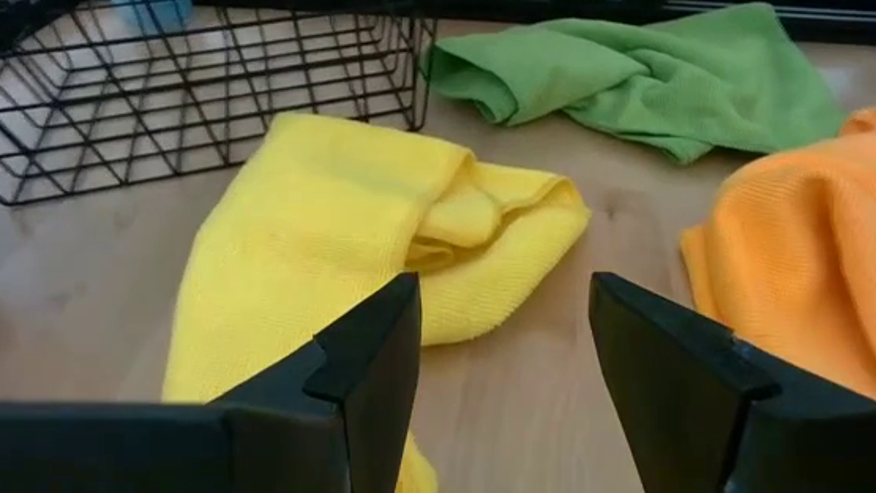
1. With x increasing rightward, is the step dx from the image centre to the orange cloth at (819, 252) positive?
yes
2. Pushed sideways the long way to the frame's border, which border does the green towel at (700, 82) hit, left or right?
left
